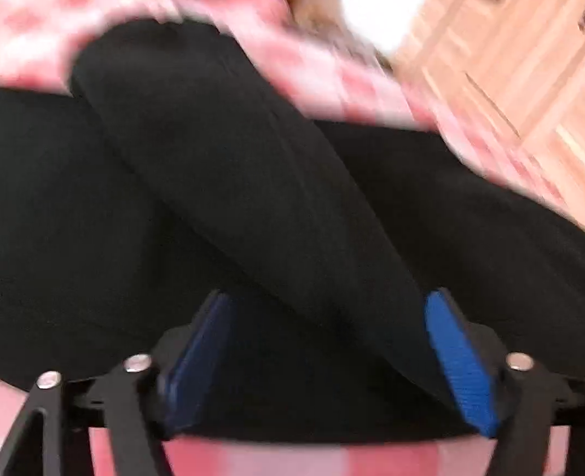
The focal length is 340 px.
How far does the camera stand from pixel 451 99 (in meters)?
1.01

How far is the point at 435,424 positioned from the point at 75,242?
0.694ft

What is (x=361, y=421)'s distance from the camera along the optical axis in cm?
14.6

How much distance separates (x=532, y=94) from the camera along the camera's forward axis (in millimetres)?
645

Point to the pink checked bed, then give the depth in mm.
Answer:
(288, 469), 126 mm

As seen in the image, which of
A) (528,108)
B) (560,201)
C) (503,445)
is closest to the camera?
(503,445)

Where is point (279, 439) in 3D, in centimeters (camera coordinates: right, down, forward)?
(-0.8, 9.0, 13.2)

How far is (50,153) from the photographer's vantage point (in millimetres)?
173

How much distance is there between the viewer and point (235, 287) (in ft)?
0.55

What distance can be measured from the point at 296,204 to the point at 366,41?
5.870 feet

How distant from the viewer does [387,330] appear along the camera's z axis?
0.482 ft

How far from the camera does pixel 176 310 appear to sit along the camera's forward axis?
15.0 cm

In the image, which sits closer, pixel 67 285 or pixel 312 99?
pixel 67 285

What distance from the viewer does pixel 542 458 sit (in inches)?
1.55

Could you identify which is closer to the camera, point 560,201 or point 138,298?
point 138,298

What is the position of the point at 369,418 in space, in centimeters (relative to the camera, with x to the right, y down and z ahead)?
(3.5, 9.1, 14.8)

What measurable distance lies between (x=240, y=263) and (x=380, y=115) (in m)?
0.30

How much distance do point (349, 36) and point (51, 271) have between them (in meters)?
1.75
